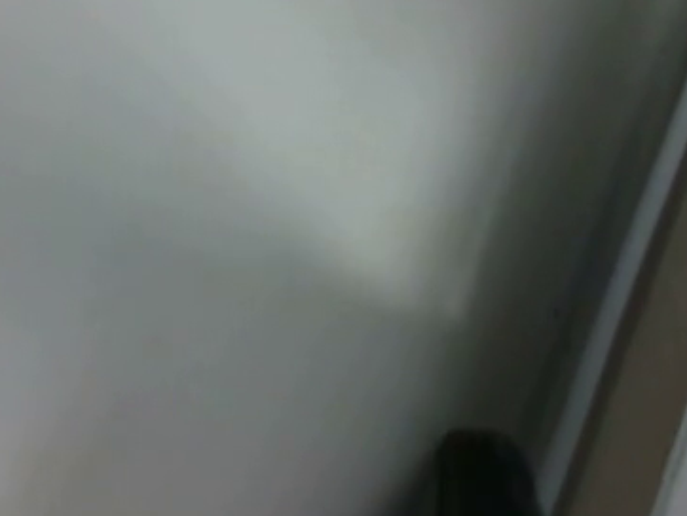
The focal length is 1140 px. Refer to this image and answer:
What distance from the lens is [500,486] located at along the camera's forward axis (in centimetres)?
9.9

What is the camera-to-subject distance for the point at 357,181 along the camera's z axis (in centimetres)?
9.7

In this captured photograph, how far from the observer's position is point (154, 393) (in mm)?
82

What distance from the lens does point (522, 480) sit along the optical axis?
0.101 metres

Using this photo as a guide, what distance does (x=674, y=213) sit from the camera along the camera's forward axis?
164 mm

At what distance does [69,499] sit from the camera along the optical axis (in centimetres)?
7.7

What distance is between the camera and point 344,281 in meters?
0.100
